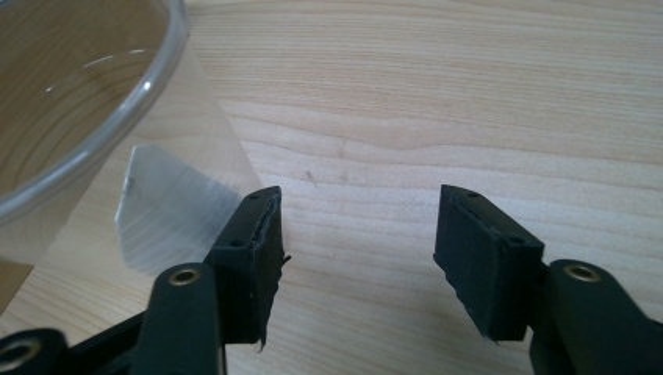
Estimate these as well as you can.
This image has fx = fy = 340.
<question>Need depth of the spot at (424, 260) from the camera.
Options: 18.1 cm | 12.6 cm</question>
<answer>12.6 cm</answer>
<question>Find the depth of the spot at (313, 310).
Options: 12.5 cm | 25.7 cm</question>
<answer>12.5 cm</answer>
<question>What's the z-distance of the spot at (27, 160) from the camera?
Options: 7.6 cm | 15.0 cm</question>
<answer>15.0 cm</answer>
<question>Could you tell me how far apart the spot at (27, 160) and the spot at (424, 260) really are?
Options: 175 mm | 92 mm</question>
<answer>175 mm</answer>
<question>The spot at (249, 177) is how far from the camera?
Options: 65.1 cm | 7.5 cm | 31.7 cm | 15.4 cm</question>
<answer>15.4 cm</answer>
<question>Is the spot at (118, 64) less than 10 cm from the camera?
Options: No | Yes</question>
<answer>No</answer>
